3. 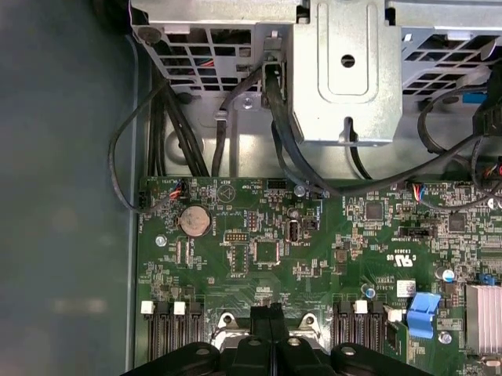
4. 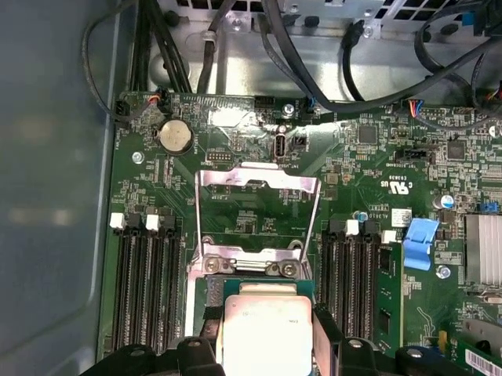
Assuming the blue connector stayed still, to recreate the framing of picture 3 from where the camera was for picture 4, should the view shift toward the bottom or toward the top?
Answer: toward the top
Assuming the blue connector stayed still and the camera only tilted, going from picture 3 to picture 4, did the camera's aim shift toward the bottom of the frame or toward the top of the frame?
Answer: toward the bottom of the frame
